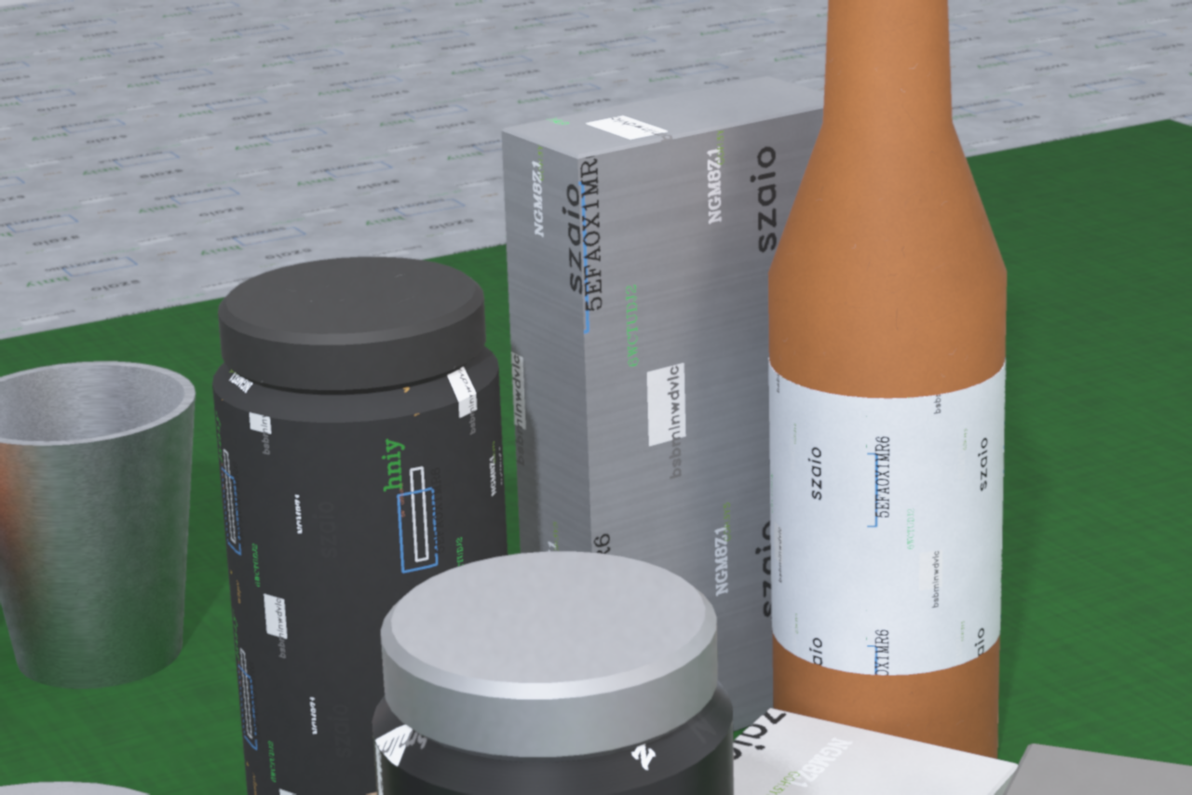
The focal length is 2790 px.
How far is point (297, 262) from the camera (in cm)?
362.0
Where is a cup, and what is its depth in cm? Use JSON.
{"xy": [94, 519], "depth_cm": 78.4}
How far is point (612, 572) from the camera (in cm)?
51.7
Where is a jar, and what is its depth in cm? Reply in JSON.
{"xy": [345, 491], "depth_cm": 64.9}
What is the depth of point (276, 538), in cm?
65.9
